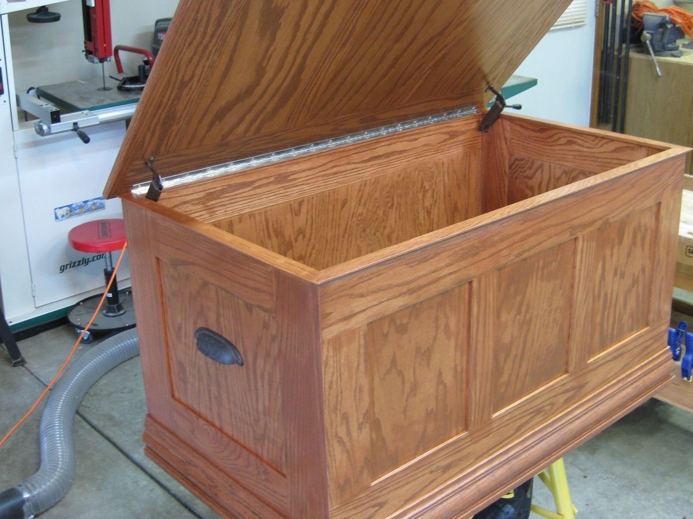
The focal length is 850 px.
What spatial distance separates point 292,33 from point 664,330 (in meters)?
1.13

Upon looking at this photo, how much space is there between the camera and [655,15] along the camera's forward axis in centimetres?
479

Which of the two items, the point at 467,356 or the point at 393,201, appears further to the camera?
the point at 393,201

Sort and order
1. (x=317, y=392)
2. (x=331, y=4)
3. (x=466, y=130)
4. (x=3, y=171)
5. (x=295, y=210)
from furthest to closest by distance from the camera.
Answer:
(x=3, y=171), (x=466, y=130), (x=295, y=210), (x=331, y=4), (x=317, y=392)

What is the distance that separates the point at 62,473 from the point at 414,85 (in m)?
1.65

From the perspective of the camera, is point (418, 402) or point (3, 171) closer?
point (418, 402)

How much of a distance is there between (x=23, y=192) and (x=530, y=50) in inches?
87.7

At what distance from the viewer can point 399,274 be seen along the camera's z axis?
4.26ft

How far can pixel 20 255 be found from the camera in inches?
139

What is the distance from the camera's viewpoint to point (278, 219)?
1.89m

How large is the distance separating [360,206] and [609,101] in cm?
360

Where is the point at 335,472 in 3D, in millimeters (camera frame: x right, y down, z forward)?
(-17, 325, 1306)

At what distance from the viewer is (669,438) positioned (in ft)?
9.59

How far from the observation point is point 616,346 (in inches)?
72.1

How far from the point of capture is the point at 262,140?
5.88ft

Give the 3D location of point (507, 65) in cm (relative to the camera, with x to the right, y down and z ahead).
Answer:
(42, -51, 219)

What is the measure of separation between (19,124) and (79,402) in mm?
1139

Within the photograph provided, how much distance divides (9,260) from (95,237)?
351 millimetres

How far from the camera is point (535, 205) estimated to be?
1.50m

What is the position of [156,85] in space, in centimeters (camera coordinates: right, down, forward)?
(-31, -28, 140)

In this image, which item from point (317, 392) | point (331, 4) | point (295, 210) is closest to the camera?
point (317, 392)

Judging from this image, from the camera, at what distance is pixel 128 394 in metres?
3.27

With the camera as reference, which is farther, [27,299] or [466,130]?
[27,299]
